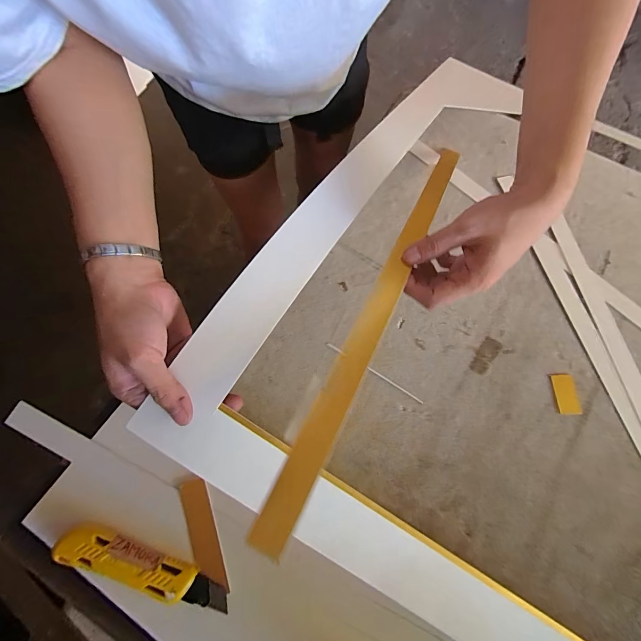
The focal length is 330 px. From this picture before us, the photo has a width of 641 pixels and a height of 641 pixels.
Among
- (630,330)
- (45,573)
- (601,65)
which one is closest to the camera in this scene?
(601,65)

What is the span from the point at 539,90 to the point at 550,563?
17.47 inches

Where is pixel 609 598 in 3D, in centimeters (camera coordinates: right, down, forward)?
(28.0, 27.0, 32.2)

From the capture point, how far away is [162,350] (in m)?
0.26

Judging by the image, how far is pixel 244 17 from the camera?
9.29 inches

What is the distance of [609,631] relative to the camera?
0.31 meters

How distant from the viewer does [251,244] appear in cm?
65.0

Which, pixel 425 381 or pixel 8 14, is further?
pixel 425 381

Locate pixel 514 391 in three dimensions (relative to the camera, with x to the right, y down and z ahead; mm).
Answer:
(224, 81, 383)

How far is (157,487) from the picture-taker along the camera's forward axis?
0.33 metres

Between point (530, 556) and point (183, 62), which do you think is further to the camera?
point (530, 556)

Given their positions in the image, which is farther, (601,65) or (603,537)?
(603,537)

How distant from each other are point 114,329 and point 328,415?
170 millimetres

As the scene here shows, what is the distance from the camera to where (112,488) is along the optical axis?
1.083ft

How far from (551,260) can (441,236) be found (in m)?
0.24

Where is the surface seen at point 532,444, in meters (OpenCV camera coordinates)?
(0.234, 0.137, 0.366)

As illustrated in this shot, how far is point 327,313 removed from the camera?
406mm

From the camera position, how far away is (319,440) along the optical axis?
0.23 metres

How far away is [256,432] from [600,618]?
14.73 inches

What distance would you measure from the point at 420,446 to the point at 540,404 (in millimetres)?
147

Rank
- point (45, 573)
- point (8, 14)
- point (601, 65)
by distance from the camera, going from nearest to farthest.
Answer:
point (8, 14), point (601, 65), point (45, 573)

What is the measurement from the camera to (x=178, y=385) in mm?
258
